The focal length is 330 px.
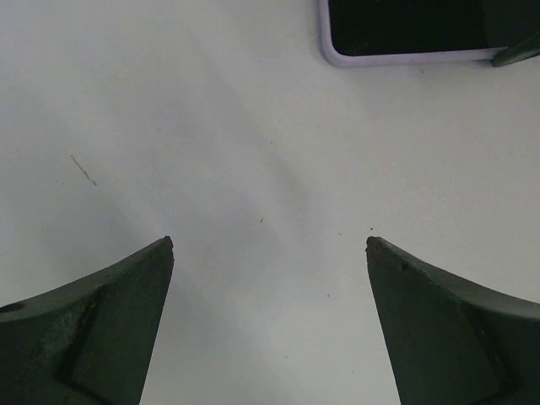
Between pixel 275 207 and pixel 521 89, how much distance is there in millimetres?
192

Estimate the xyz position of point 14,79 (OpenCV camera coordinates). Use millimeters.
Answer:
(-165, -80, 209)

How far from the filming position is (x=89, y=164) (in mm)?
216

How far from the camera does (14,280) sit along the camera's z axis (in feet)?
0.72

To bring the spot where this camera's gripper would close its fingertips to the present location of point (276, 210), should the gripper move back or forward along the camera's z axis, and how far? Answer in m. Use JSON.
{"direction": "forward", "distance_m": 0.077}

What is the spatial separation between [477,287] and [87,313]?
0.10m

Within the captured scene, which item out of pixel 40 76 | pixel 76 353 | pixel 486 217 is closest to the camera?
pixel 76 353

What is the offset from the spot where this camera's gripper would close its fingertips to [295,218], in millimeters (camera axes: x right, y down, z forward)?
(17, -9, 78)

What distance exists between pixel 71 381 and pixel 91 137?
18.0 cm

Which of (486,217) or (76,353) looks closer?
(76,353)

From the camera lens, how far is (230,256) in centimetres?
22.7

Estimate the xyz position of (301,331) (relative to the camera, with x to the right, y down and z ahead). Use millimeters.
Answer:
(20, 90, 234)

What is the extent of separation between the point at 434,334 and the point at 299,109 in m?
0.17

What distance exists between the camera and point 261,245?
22.7 cm

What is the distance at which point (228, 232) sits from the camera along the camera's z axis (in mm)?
225

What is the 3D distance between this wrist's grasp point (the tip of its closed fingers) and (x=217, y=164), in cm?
9.2

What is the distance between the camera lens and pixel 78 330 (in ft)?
0.25

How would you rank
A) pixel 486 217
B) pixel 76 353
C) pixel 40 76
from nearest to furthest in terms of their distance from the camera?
1. pixel 76 353
2. pixel 40 76
3. pixel 486 217

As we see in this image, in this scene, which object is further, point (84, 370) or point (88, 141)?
point (88, 141)

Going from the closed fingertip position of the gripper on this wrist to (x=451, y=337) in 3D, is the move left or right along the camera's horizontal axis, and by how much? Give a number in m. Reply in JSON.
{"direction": "right", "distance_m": 0.046}

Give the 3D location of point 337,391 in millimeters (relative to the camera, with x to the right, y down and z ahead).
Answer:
(48, 136, 239)

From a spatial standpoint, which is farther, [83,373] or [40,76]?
[40,76]

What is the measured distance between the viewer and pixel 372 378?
0.788 feet

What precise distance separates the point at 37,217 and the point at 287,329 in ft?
0.61

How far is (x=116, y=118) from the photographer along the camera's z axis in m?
0.21

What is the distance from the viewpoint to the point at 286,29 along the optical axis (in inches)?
8.54

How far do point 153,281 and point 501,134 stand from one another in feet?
0.81
